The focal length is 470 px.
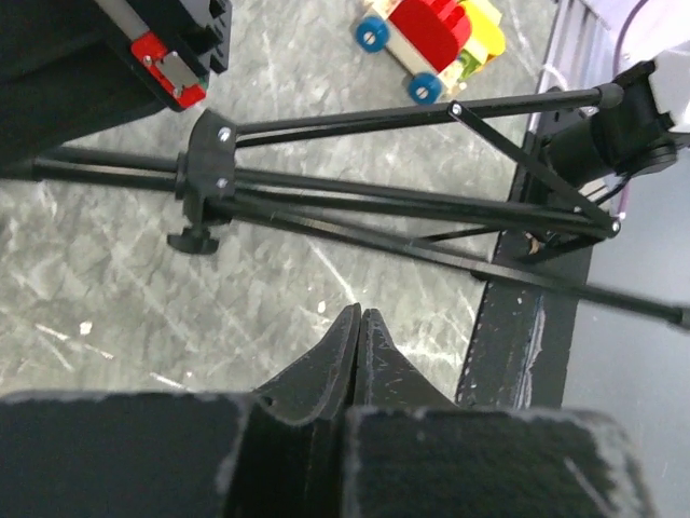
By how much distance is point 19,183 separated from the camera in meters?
0.268

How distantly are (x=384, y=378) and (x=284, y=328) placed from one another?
0.775ft

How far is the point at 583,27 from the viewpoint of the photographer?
0.600 metres

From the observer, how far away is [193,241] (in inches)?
9.98

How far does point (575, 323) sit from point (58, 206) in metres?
0.442

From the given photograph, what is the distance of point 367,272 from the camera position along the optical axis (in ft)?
1.172

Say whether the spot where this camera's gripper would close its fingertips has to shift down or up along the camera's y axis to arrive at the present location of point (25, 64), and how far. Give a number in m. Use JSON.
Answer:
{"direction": "up", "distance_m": 0.073}

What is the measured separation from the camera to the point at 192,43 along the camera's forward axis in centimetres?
12.2

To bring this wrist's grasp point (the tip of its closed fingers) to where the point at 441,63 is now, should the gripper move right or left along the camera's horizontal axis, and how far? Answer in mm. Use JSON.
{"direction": "right", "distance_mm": 78}

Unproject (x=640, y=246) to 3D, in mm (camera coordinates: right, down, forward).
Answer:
(367, -16, 547)

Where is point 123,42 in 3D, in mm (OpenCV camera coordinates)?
(-53, -52, 117)

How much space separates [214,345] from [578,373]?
1.136 feet

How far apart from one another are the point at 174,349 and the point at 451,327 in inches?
8.43

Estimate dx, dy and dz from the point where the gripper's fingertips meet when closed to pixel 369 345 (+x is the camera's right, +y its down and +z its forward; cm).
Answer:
(0.0, 0.2, -4.2)

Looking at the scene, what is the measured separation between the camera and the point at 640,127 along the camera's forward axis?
0.369 metres

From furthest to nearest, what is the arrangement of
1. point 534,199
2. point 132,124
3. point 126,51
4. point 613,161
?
point 534,199, point 613,161, point 132,124, point 126,51

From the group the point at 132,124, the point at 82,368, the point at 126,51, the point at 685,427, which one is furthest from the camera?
the point at 685,427

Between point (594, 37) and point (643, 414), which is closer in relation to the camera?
point (643, 414)

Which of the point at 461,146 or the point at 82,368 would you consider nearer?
the point at 82,368

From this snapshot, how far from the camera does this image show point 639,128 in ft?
1.217

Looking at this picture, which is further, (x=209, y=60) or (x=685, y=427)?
(x=685, y=427)

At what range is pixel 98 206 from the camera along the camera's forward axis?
0.283m

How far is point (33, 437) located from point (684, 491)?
2.120 feet

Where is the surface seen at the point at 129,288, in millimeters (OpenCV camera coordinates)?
(-124, 17, 281)

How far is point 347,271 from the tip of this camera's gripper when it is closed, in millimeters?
201

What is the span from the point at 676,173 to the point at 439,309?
0.508 m

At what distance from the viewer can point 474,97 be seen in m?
0.463
